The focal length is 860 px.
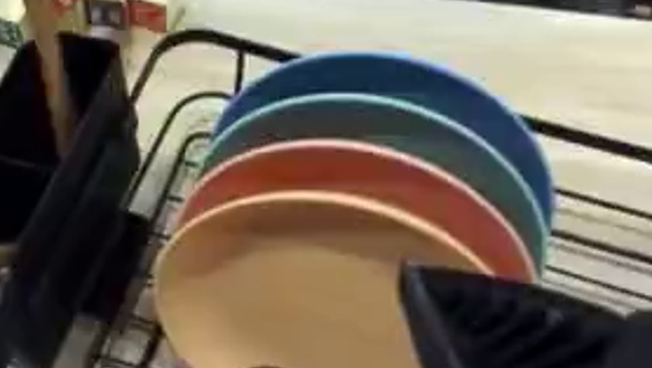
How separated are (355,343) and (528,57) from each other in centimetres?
29.9

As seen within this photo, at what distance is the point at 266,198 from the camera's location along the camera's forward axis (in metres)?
0.357

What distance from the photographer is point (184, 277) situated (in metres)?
0.415

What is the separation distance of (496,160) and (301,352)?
142 millimetres

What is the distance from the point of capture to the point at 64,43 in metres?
0.436

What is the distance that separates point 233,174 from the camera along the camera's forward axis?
15.12 inches

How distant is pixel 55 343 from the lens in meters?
0.426

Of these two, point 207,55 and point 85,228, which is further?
point 207,55

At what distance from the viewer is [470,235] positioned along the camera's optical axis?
1.216ft

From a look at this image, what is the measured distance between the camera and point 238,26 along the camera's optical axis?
2.043 feet

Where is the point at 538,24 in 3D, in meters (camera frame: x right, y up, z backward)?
(0.151, 0.116, -0.659)

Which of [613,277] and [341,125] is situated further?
[613,277]

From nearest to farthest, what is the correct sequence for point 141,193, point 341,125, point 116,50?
point 341,125 < point 116,50 < point 141,193

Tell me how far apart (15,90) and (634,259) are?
1.256 feet

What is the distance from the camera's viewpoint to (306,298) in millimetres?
419

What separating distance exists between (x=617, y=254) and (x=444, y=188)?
9.50 inches

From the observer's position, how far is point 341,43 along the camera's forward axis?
2.054ft

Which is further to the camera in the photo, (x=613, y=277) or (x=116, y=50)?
(x=613, y=277)

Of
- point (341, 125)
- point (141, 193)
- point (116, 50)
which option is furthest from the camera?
point (141, 193)

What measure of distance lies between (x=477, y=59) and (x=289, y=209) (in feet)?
0.988

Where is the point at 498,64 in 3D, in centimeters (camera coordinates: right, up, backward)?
(11.9, 8.4, -63.3)

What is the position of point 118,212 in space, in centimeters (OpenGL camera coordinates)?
(-11.8, -1.6, -47.7)

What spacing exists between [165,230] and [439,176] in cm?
22.0
